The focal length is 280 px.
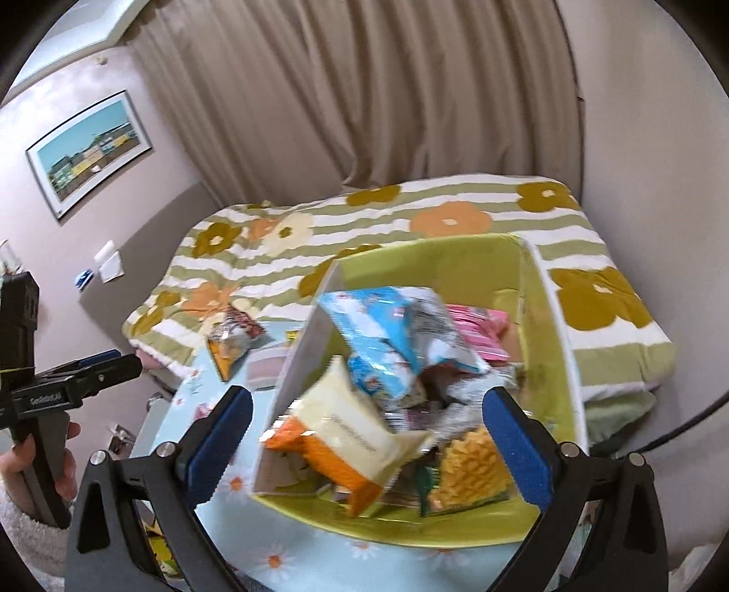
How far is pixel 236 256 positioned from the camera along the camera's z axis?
1.223m

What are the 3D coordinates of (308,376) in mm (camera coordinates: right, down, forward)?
(-60, 68, 285)

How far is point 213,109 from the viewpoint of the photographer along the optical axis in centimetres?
114.8

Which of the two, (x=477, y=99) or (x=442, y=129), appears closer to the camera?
(x=477, y=99)

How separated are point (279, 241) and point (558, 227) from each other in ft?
3.623

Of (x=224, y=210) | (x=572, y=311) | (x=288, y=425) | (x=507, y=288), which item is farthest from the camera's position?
(x=224, y=210)

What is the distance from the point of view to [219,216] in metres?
1.421

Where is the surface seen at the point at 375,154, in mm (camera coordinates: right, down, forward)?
(52, -781, 1230)

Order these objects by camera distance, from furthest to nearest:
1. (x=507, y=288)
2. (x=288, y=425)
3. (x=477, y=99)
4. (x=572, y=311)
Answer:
1. (x=477, y=99)
2. (x=572, y=311)
3. (x=507, y=288)
4. (x=288, y=425)

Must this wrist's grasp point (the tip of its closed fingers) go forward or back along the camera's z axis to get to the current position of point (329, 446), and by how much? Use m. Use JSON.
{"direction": "forward", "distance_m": 0.066}

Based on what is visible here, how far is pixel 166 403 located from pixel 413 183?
3.944 ft

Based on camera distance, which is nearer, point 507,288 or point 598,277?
point 507,288

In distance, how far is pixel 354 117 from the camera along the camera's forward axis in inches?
42.29

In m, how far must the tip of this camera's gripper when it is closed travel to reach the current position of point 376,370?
0.073

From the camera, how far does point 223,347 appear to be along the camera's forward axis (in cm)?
44.4

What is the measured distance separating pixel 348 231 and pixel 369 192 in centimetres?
29.1

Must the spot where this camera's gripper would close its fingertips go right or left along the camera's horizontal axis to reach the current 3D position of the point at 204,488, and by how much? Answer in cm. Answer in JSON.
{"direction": "left", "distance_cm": 5.1}

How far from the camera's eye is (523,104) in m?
0.815

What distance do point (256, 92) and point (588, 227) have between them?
5.299ft

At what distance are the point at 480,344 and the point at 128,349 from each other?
1591mm

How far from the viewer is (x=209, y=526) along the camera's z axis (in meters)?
0.262

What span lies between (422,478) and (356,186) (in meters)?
1.444

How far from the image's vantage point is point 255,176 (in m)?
1.537

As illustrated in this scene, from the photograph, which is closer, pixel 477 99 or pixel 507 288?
pixel 507 288

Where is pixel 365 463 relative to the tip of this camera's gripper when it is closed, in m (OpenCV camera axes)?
(-0.001, 0.078, 0.059)

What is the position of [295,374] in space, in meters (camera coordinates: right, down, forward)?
(-0.070, 0.063, 0.271)

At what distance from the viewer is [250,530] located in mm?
254
